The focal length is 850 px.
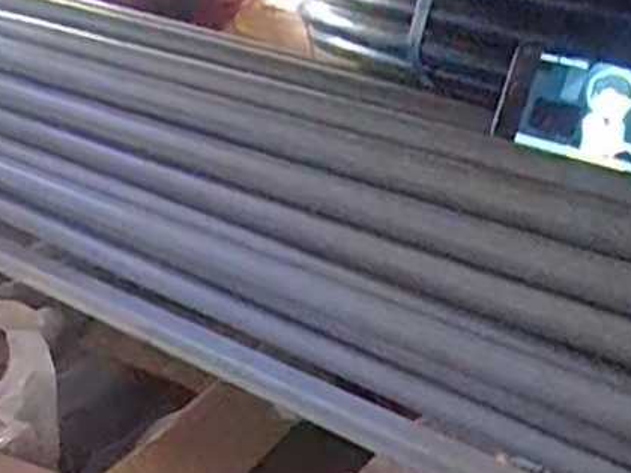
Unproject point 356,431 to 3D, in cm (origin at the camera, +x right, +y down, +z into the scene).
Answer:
(3.3, 15.4, 67.0)

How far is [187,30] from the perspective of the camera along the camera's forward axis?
87.8 centimetres

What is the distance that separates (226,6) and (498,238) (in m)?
0.751

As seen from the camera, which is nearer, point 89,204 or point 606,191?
point 606,191

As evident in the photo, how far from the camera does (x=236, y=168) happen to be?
0.768 m

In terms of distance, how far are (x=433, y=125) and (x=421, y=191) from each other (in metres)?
0.053

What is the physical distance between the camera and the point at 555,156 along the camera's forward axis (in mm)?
621

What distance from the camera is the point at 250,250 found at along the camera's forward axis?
759 millimetres

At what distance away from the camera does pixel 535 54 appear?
0.632 m

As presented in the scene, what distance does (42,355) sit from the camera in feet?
2.948

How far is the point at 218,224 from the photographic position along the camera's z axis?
0.766 meters

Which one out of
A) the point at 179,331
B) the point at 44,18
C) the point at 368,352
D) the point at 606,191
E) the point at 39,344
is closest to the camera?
the point at 606,191

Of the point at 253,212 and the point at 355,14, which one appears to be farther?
the point at 355,14

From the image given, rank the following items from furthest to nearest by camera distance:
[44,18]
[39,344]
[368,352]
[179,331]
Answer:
[44,18] > [39,344] > [179,331] > [368,352]

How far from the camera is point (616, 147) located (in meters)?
0.598

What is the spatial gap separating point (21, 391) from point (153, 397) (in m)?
0.258

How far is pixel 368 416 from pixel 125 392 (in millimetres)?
566

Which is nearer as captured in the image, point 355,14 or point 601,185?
point 601,185

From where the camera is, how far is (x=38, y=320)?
1078 millimetres

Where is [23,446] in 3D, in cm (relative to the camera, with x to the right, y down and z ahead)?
(-31.5, 22.7, 93.3)

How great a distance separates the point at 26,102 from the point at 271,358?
50.1cm

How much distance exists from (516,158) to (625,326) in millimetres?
147

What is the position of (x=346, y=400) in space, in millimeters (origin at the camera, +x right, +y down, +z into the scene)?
(25, 130, 677)
